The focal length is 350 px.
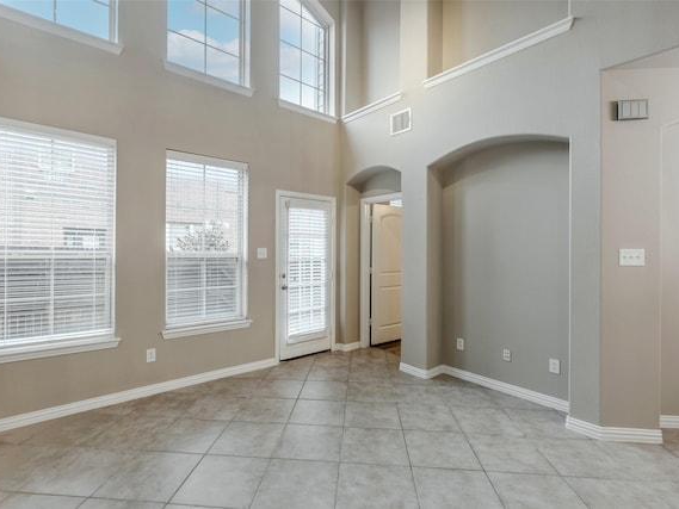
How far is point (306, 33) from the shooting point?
4.70m

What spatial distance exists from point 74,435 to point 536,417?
3529 mm

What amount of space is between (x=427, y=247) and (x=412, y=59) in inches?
83.4

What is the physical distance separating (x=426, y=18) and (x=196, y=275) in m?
3.70

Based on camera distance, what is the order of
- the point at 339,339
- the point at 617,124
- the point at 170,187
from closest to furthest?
the point at 617,124, the point at 170,187, the point at 339,339

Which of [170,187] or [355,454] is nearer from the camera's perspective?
[355,454]

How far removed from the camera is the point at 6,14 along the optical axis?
251 centimetres

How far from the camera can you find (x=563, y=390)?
307cm

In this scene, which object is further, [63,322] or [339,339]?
[339,339]

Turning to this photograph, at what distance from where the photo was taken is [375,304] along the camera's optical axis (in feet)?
16.4

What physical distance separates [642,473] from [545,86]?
2780 mm

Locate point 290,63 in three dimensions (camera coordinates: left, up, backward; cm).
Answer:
(63, 245, -451)

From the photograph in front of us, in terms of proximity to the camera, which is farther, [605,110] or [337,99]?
[337,99]

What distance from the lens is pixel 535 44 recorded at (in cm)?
297

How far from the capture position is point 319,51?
4873 millimetres

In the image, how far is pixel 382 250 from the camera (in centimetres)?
503

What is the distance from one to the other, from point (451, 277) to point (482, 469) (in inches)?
80.6

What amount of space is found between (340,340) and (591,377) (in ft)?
9.39

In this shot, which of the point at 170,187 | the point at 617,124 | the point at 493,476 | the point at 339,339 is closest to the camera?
the point at 493,476

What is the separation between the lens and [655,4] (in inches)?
92.6

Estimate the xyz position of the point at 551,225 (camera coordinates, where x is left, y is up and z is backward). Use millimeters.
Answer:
(-1867, 252, -3166)

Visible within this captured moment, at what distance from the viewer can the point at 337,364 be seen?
422cm

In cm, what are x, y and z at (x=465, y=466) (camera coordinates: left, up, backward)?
(-78, -132, -221)
